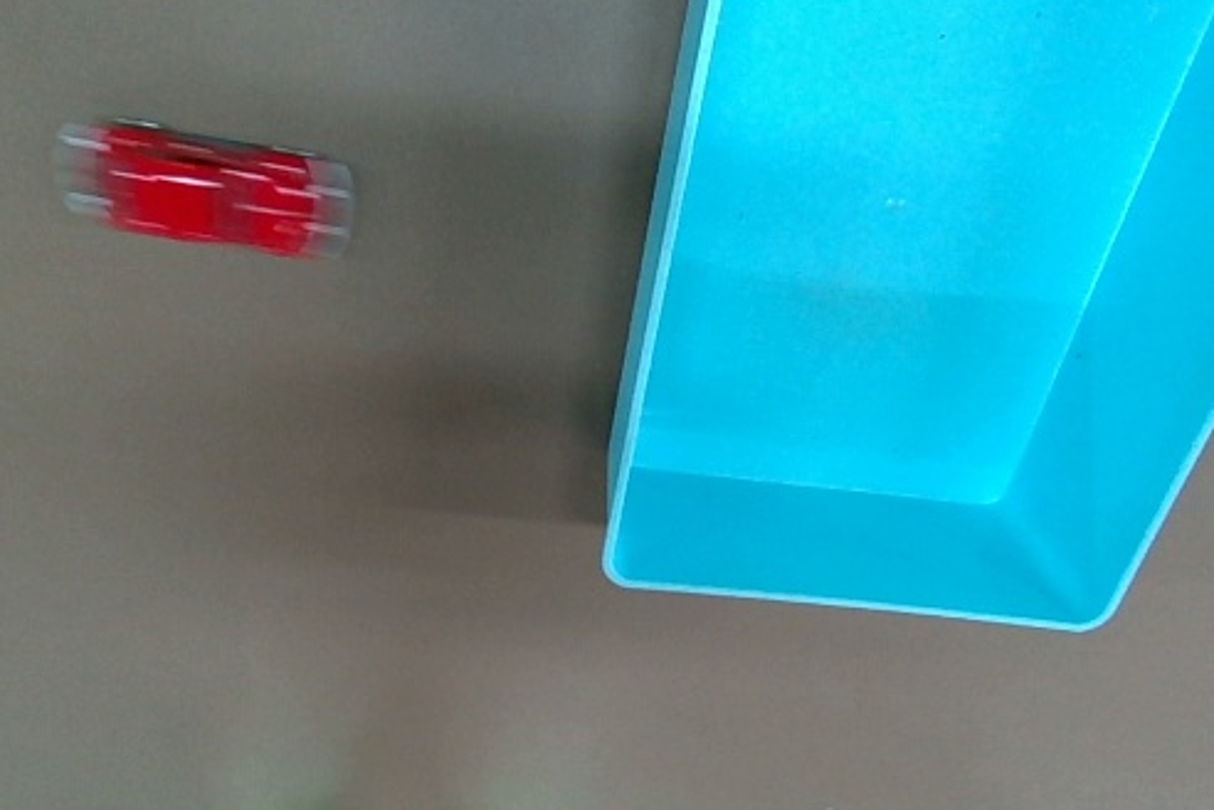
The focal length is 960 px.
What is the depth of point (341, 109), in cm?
42.1
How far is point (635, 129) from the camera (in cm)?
42.4
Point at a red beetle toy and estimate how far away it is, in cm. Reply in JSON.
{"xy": [206, 188], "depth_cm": 41.6}
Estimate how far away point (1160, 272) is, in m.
0.413
